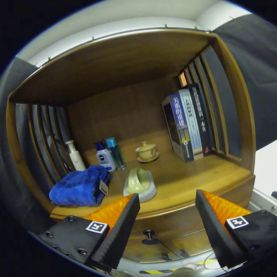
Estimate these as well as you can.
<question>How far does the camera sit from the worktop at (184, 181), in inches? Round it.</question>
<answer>Somewhere near 11in.</answer>
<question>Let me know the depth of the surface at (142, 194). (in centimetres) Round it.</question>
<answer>It's 24cm away.</answer>
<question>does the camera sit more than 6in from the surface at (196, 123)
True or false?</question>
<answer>true</answer>
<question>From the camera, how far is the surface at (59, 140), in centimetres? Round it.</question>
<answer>About 43cm.</answer>
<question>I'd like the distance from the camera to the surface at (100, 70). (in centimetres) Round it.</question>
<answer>Estimated at 30cm.</answer>
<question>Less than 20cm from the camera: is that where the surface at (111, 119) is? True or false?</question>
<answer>false</answer>
